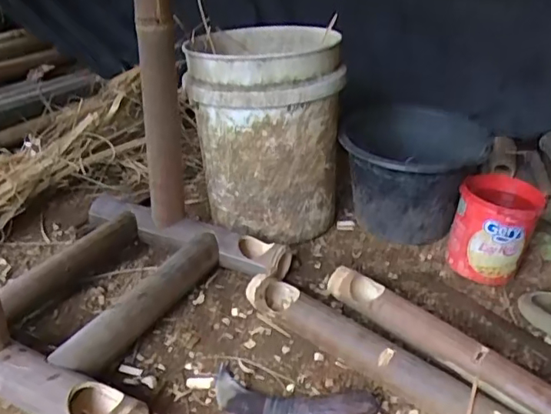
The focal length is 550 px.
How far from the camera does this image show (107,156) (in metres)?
1.200

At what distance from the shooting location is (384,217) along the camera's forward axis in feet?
3.478

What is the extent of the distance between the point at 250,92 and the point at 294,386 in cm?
46.1

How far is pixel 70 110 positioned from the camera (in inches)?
49.38

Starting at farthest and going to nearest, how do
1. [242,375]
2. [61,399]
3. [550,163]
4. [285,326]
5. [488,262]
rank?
[550,163] > [488,262] > [285,326] > [242,375] > [61,399]

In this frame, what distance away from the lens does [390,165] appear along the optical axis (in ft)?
3.161

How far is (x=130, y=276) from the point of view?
0.977m

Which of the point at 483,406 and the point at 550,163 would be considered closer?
the point at 483,406

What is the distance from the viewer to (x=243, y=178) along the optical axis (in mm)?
990

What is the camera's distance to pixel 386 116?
1.211 metres

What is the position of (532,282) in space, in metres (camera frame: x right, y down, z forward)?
(0.475, 0.139, 1.014)

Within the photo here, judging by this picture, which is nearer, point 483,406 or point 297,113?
point 483,406

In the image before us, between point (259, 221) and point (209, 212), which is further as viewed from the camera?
point (209, 212)

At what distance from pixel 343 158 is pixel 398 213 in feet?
0.644

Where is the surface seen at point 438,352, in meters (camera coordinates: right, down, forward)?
(0.234, 0.208, 0.786)

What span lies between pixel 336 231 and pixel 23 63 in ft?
3.249

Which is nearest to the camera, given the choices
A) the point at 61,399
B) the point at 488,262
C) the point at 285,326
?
the point at 61,399

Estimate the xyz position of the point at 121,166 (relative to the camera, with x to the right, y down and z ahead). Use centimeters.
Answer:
(-35.8, -9.4, 127.7)

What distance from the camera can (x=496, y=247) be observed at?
95.1 centimetres

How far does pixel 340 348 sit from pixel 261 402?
138 millimetres

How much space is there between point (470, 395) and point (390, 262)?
0.374 m

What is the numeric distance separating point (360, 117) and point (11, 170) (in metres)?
0.745

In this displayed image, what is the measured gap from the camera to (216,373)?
0.771 m
